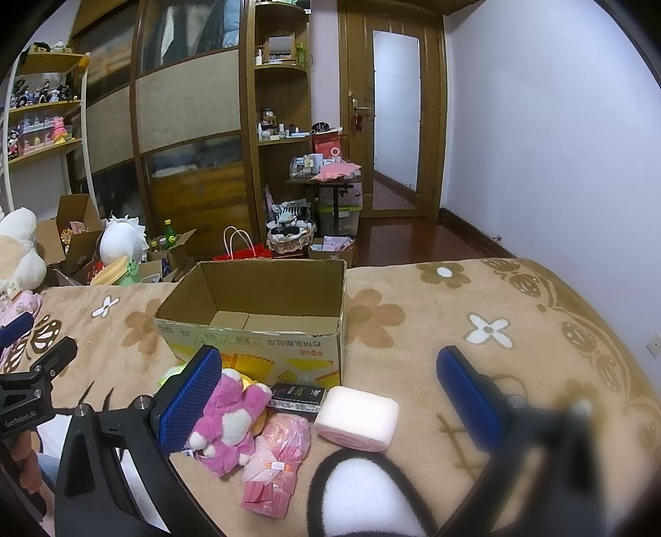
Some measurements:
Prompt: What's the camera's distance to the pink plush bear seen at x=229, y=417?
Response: approx. 0.201 meters

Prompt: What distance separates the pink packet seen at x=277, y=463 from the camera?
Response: approx. 0.201 meters

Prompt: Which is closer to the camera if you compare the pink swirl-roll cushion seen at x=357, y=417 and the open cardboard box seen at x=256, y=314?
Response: the pink swirl-roll cushion

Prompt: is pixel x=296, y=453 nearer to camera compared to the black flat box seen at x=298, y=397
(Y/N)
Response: Y

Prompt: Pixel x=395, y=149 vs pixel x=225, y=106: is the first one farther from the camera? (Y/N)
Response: Y

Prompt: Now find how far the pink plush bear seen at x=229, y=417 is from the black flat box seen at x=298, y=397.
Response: approx. 0.082 meters

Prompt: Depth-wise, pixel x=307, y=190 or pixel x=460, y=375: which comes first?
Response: pixel x=460, y=375

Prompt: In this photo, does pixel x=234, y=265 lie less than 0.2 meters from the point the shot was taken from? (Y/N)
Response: N

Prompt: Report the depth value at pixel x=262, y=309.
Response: approx. 0.421 meters

